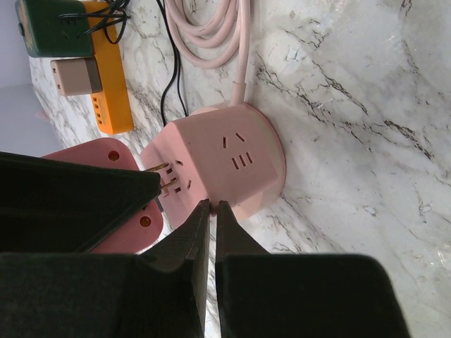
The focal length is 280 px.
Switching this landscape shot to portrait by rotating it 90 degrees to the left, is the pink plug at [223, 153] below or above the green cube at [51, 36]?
above

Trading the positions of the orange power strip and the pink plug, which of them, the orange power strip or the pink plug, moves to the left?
the pink plug

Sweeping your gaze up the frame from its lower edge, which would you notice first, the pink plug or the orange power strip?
the pink plug

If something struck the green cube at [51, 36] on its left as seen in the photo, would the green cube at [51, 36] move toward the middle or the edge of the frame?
the middle

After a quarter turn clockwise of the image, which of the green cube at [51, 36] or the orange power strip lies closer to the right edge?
the green cube

